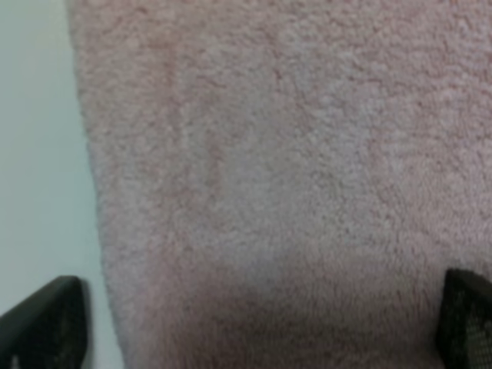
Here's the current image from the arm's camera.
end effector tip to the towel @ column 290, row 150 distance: 4 cm.
